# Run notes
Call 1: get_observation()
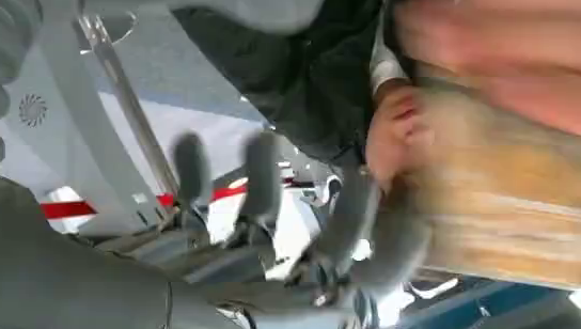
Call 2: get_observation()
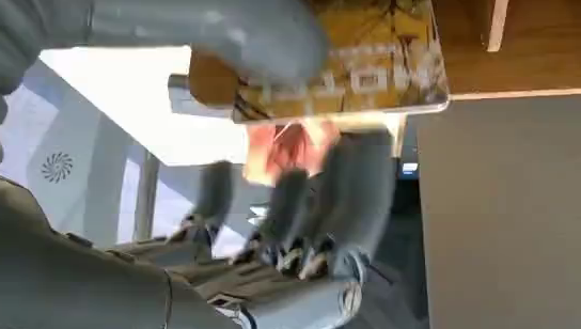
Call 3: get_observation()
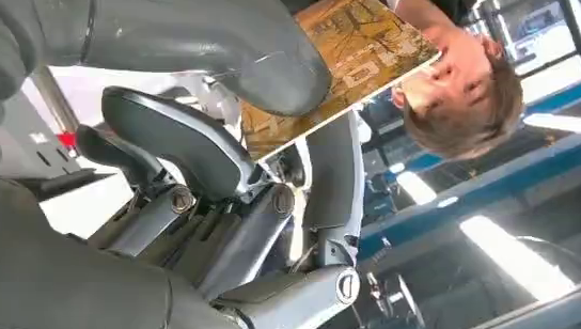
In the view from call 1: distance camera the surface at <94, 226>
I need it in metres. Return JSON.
{"value_m": 1.33}
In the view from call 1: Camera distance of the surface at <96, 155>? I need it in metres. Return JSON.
{"value_m": 1.34}
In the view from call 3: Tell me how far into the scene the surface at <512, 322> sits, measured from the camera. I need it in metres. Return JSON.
{"value_m": 2.26}
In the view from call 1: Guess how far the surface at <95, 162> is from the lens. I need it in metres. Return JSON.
{"value_m": 1.32}
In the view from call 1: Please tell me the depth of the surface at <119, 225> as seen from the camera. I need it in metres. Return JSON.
{"value_m": 1.31}
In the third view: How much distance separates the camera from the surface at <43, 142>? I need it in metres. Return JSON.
{"value_m": 1.34}
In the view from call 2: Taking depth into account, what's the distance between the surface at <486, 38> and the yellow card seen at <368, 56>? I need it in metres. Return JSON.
{"value_m": 0.04}
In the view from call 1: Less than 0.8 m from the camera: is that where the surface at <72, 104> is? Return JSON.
{"value": false}
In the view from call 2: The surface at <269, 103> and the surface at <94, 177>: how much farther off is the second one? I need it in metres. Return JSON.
{"value_m": 1.23}
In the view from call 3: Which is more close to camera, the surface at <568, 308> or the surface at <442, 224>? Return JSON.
{"value": "surface at <568, 308>"}
